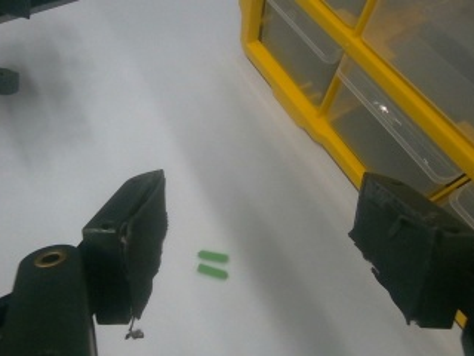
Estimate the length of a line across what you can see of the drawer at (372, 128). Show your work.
Real size ≈ 11.1 cm
Edge pixels: (337, 92), (434, 190)
Size in the image = √((434 - 337)² + (190 - 92)²) = 138 px
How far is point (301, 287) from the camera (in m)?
0.270
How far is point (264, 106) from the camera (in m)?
0.355
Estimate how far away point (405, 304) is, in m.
0.074
